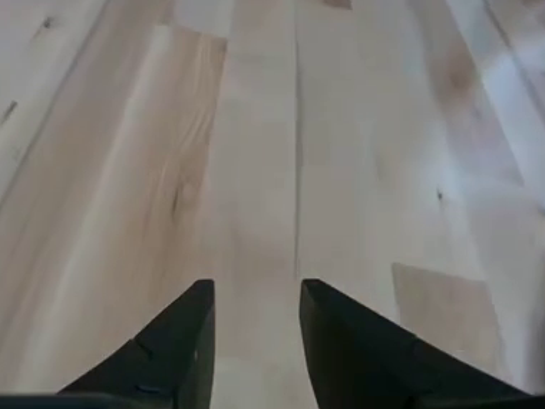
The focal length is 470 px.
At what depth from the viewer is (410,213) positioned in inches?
9.22

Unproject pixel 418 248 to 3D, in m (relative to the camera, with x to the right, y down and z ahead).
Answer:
(0.066, 0.021, 0.220)

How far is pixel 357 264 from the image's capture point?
0.204 metres

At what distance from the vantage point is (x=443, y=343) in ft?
0.624

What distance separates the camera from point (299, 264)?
0.638 feet

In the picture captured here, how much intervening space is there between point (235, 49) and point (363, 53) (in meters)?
0.091

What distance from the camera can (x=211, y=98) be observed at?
0.249 meters

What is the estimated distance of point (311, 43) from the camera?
1.031ft

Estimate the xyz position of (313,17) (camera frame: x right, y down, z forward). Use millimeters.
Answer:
(28, -132, 339)

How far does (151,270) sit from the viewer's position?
173 mm

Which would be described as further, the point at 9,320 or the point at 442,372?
the point at 9,320

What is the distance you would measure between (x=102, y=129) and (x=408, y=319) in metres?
0.158

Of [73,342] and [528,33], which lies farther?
[528,33]

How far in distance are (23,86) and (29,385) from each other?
147 millimetres

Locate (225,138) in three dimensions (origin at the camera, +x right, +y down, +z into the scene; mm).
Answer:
(-24, -33, 232)

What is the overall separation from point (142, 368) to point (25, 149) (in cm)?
16.4

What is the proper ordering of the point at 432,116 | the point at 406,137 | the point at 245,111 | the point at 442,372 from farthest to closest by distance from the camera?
the point at 432,116, the point at 406,137, the point at 245,111, the point at 442,372

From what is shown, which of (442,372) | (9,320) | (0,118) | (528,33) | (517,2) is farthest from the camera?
(517,2)

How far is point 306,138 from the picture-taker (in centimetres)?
24.9

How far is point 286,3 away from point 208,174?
187 millimetres

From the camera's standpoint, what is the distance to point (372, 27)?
1.154 feet

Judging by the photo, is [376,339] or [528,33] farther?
[528,33]

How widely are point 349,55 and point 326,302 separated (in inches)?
10.05
